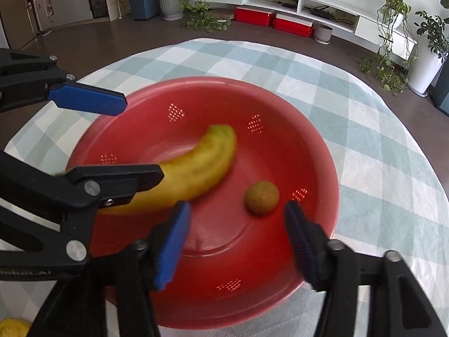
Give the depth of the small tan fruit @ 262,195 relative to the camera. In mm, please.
Around 157 millimeters
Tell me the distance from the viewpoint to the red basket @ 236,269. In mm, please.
Around 125 millimeters
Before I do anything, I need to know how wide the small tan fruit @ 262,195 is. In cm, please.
Around 2.8 centimeters
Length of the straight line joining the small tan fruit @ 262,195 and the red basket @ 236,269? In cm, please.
Around 5.9 centimeters
